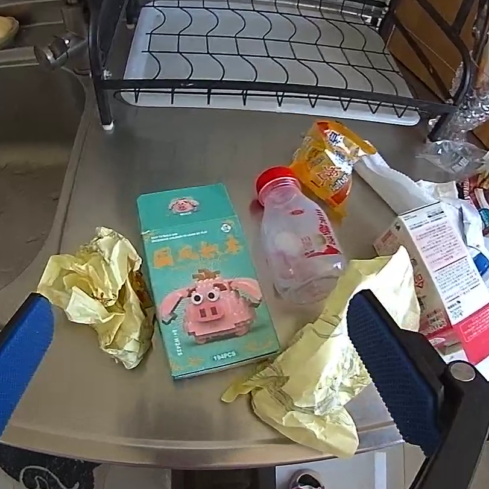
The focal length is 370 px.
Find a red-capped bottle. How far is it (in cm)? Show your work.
Position in the image: (295, 238)
Endpoints: (263, 248), (331, 226)
Size in the image = sqrt((331 - 263)^2 + (248 - 226)^2) = 71 px
Real size ≈ 5.7 cm
Distance = focal length * real size / size in the image = 370 * 5.7 / 71 = 29.7 cm
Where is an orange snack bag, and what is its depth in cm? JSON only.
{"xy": [328, 163], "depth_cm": 31.9}
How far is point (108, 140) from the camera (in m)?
0.396
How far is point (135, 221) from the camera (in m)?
0.341
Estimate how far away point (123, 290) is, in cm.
27.0
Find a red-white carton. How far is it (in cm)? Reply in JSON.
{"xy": [443, 280], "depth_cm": 25.5}
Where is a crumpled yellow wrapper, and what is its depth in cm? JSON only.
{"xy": [107, 292], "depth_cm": 25.8}
